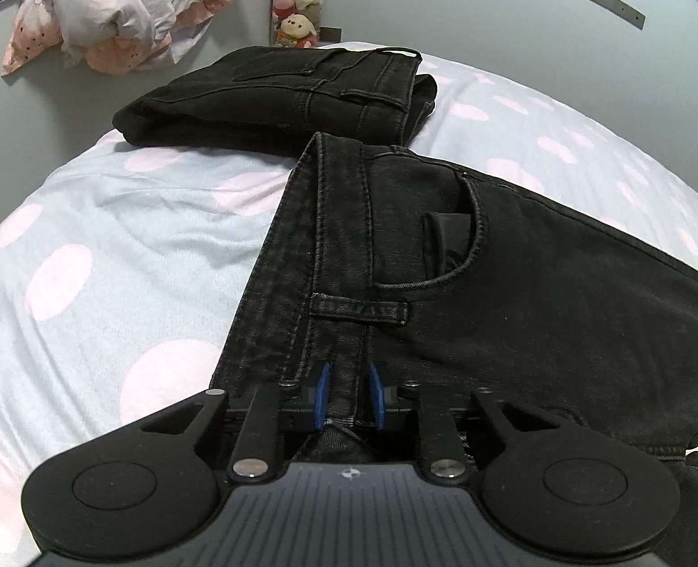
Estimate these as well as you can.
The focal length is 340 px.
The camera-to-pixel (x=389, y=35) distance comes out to 136.3 cm.
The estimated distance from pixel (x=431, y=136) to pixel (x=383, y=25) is 151.7 cm.
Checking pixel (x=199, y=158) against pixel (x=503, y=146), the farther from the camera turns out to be pixel (x=503, y=146).
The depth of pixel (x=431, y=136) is 35.0 cm.
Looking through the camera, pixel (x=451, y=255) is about 17.8 cm away.
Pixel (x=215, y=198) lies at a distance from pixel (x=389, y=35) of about 167.7 cm.
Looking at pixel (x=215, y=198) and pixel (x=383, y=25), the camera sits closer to pixel (x=215, y=198).
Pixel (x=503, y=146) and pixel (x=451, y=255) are 28.8 cm apart.
